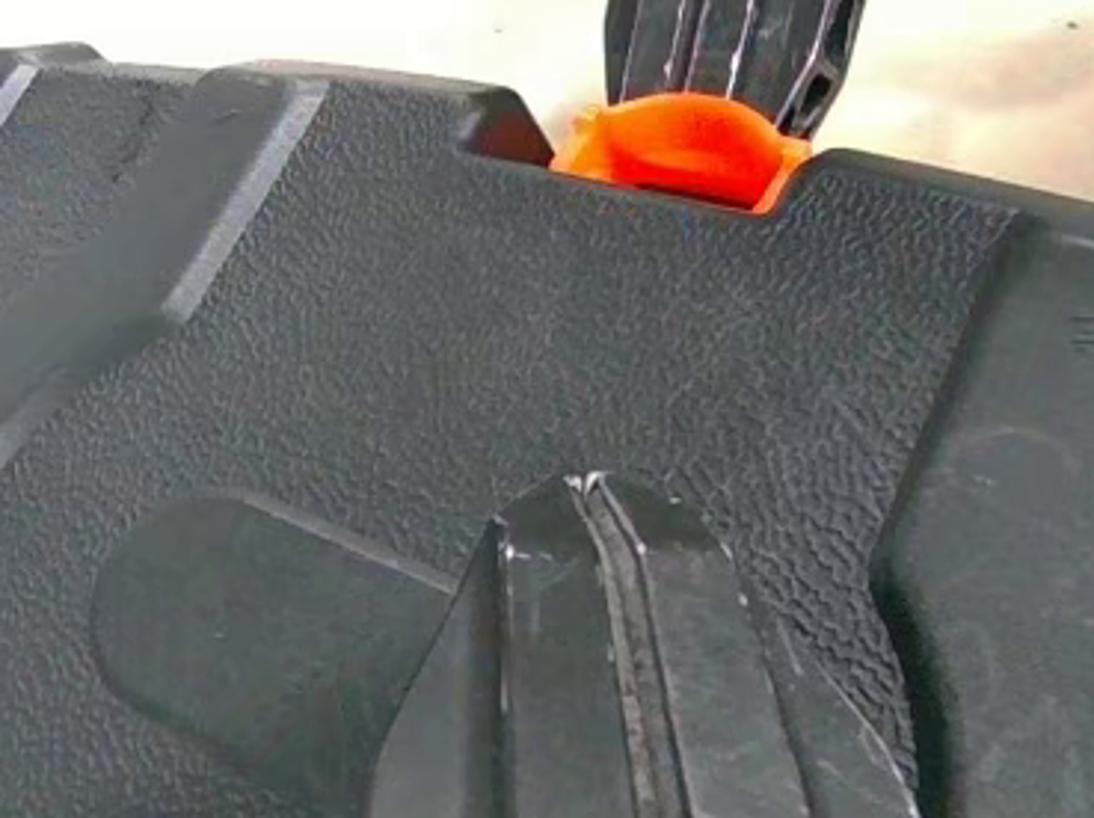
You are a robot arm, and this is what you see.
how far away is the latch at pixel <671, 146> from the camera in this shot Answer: About 0.144 m.
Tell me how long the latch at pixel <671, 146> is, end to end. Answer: About 0.030 m.
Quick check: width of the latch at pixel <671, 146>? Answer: About 0.012 m.
